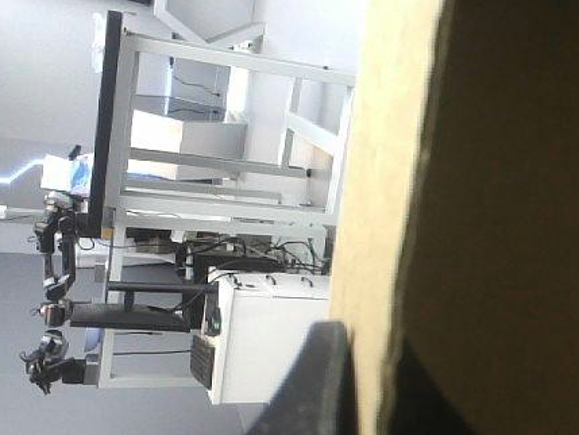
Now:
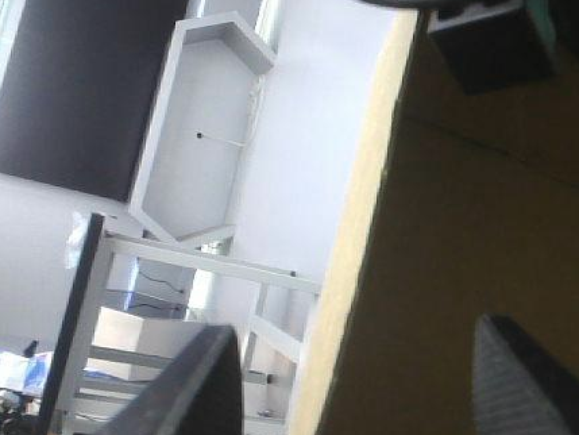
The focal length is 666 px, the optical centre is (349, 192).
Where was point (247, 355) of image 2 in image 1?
[286, 152]
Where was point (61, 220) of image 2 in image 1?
[85, 25]
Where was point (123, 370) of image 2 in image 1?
[169, 170]
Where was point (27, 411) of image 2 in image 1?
[80, 209]
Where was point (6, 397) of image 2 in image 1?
[57, 198]
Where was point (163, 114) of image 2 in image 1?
out of view
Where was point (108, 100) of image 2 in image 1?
out of view
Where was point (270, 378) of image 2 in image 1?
[310, 172]
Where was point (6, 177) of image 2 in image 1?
out of view
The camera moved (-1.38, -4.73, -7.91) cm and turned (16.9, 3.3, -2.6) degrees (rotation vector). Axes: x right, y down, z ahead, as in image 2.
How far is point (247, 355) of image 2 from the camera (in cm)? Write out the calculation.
In image 1: (286, 152)
Lens distortion: small
With the camera's turn undone = (286, 152) rotated by (-16.9, -3.3, 2.6) degrees = (242, 348)
Disparity in y = 348 - 355 = -7 px, too small to triangulate
Estimated depth ≈ 367.9 cm
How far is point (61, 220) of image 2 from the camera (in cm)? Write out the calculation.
In image 1: (85, 25)
Lens distortion: small
With the camera's turn undone = (85, 25) rotated by (-16.9, -3.3, 2.6) degrees = (52, 211)
Disparity in x = 52 - 61 = -9 px, too small to triangulate
Estimated depth ≈ 461.1 cm
